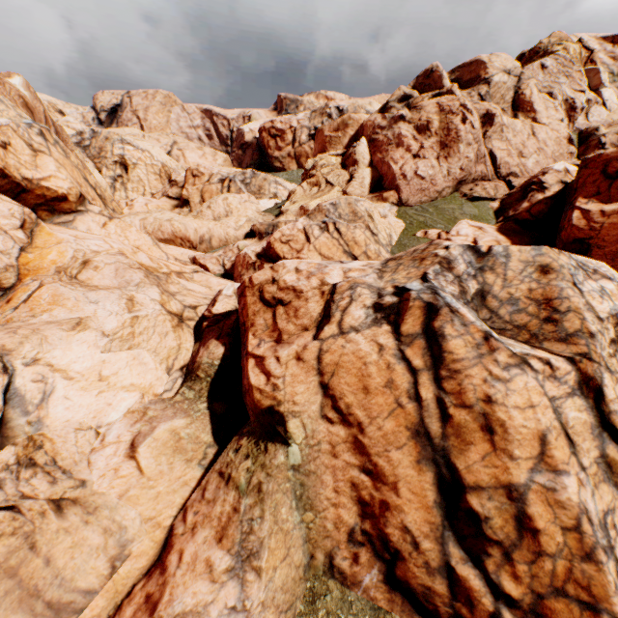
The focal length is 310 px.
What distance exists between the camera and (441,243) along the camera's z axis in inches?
359

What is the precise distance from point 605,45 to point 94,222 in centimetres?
4710

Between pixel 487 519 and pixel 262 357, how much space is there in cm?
607

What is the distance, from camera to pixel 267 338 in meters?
9.07

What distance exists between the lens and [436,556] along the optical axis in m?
6.25

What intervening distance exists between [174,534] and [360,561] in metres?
4.25

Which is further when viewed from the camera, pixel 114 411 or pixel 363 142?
pixel 363 142

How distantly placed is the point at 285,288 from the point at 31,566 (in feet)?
26.1

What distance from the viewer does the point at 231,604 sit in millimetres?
5793

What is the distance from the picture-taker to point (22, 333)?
343 inches

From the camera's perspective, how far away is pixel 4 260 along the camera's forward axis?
10.6 metres

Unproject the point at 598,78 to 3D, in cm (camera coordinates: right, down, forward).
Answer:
(2357, -1877, 2519)

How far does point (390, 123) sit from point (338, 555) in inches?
899

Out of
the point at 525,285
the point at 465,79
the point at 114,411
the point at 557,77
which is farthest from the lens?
the point at 557,77

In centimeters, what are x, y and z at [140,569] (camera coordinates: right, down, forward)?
(-372, 575, 682)

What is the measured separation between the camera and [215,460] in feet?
28.5

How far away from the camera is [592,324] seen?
686 centimetres

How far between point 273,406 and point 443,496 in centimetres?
415

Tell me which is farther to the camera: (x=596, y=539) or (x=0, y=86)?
(x=0, y=86)

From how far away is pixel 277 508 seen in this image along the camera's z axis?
6852 millimetres

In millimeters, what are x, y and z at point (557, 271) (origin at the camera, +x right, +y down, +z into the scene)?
(6060, -906, 7531)

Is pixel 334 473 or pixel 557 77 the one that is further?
pixel 557 77

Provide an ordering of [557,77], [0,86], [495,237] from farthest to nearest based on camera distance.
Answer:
[557,77] → [0,86] → [495,237]
